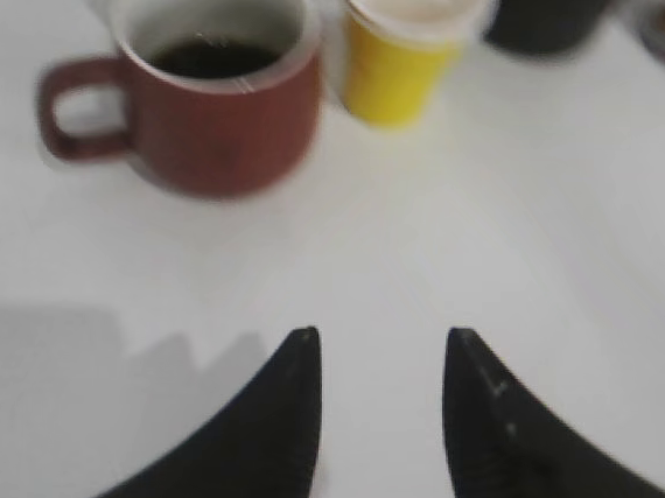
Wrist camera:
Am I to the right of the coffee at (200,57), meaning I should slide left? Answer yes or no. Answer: Yes
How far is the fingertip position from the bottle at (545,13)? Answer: 9.1 in
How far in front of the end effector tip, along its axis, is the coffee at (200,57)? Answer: 6.0 in
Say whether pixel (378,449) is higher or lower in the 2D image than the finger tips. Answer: Lower
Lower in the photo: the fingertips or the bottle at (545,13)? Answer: The fingertips
